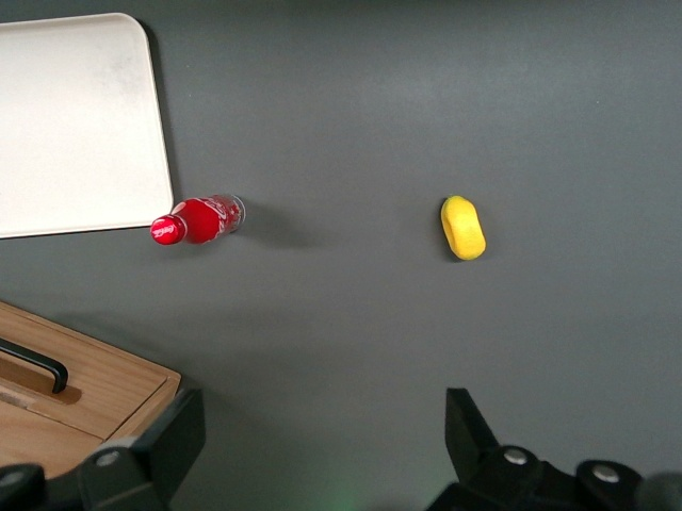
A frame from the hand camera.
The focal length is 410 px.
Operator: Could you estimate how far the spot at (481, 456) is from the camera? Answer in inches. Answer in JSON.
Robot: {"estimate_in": 4.0}
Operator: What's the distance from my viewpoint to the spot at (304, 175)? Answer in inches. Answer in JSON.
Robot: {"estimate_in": 21.8}
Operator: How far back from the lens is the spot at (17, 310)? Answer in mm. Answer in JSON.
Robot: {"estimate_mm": 575}
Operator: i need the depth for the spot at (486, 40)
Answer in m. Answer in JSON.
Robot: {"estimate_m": 0.527}
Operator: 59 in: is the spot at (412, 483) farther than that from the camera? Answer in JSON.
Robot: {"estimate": false}
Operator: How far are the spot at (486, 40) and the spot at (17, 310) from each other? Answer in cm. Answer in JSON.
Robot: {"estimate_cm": 73.9}
